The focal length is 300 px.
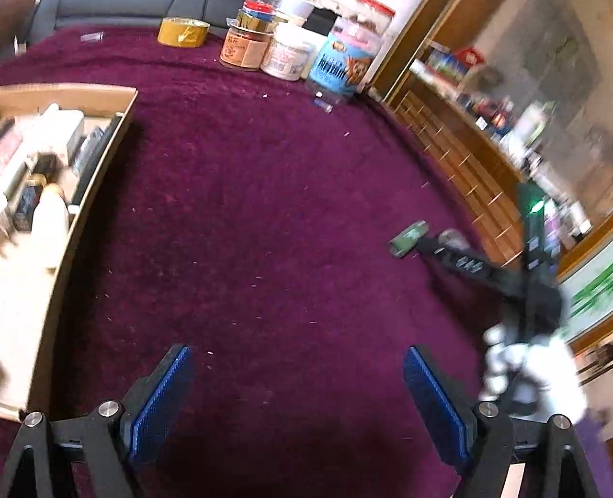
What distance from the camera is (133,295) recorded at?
161 millimetres

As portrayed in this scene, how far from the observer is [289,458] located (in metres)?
0.142

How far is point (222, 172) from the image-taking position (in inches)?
10.52

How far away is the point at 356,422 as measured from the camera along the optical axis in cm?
17.4

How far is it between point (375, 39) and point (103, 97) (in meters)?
0.454

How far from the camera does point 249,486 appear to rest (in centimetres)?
12.2

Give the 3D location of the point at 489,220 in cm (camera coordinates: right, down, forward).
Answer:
(65.8, -11.0, 90.7)

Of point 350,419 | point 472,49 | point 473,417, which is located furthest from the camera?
point 472,49

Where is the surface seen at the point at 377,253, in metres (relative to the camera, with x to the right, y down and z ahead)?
(0.072, 0.004, 0.293)

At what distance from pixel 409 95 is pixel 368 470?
1.548 m

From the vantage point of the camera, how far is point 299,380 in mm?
178

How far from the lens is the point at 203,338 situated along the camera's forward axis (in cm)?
16.7

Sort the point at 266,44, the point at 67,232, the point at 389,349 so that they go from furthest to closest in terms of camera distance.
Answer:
1. the point at 266,44
2. the point at 389,349
3. the point at 67,232

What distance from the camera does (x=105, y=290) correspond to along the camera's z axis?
0.502 ft

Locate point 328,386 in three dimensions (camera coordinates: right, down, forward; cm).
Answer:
(1.6, 9.3, 18.3)

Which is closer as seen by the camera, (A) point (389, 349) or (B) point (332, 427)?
(B) point (332, 427)

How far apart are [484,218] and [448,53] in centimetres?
78.3

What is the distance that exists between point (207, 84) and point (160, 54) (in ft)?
0.523

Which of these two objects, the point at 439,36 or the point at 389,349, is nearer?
the point at 389,349

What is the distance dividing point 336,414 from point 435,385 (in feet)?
0.377

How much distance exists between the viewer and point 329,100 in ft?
1.694

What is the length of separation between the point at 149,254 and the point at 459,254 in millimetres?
250

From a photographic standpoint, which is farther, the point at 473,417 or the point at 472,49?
the point at 472,49
